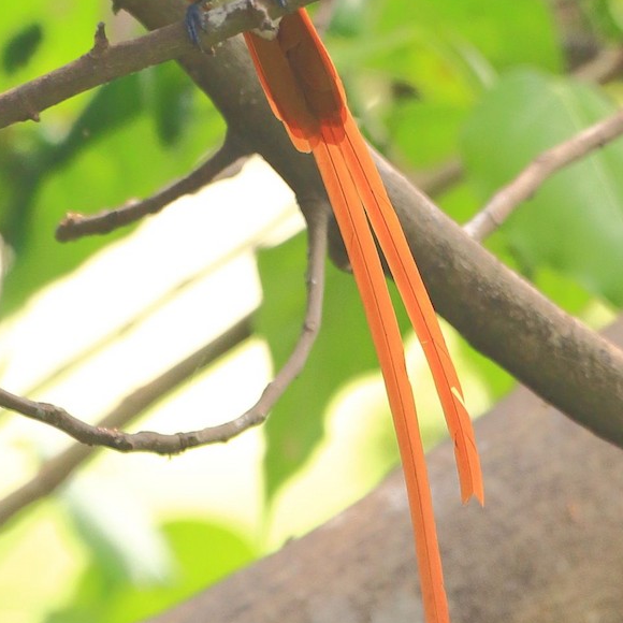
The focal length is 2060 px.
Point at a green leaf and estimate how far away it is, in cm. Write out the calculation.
Position in the image: (323, 361)
Endpoints: (272, 497), (305, 240)
Apparent size = √((305 - 272)² + (497 - 240)²) = 259 px
Physical size ≈ 11.1 cm
Distance = focal length × physical size / apparent size = 2060 × 11.1 / 259 = 88.3 cm
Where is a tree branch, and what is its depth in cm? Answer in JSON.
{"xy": [113, 433], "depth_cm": 65.2}
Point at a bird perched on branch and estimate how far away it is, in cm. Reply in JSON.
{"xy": [306, 93], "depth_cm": 77.3}
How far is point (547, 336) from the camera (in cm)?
75.1
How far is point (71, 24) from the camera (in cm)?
101.8
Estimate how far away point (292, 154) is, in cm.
78.5
